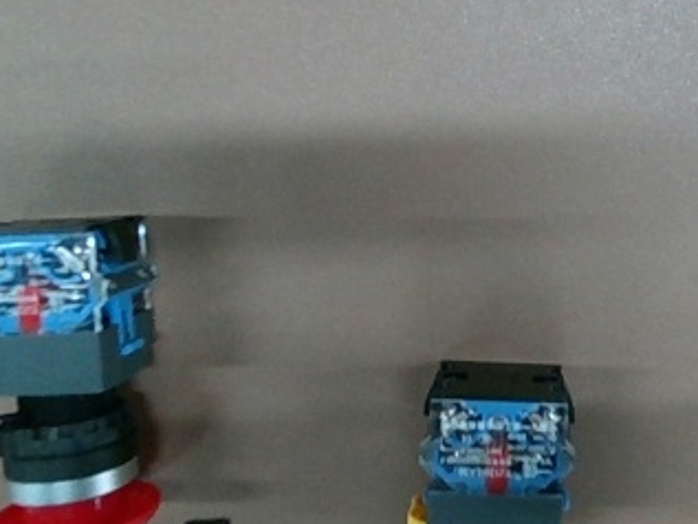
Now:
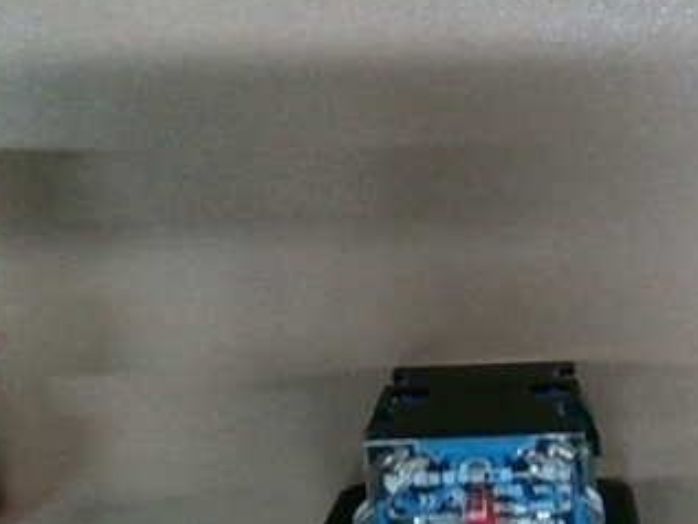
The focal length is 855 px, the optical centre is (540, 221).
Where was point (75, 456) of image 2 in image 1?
[209, 421]
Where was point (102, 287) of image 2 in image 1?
[234, 306]
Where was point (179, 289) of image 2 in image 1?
[285, 307]
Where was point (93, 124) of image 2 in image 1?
[234, 199]
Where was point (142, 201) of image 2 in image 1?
[263, 249]
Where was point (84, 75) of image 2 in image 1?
[230, 168]
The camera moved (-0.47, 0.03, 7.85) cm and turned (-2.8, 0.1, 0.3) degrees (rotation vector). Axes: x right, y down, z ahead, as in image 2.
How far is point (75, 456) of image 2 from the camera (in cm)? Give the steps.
Match in image 1: (209, 421)
Lens distortion: small
Without the rotation = (209, 421) rotated by (2.8, -0.1, -0.3) degrees = (212, 379)
Disparity in x = 212 - 75 = 137 px
Pixels from centre = 212 - 540 = -328 px
Depth = (focal length * move right - pixels from centre * move ahead) / disparity = (855 * (-0.47) - (-328) * 7.85) / 137 = (-401.85 - (-2574.8)) / 137 = 2172.95 / 137 = 15.9 cm
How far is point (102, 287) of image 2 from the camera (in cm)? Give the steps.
Match in image 1: (234, 306)
Lens distortion: small
Without the rotation = (234, 306) rotated by (2.8, -0.1, -0.3) degrees = (234, 266)
Disparity in x = 234 - 102 = 132 px
Pixels from centre = 234 - 540 = -306 px
Depth = (focal length * move right - pixels from centre * move ahead) / disparity = (855 * (-0.47) - (-306) * 7.85) / 132 = (-401.85 - (-2402.1)) / 132 = 2000.25 / 132 = 15.2 cm
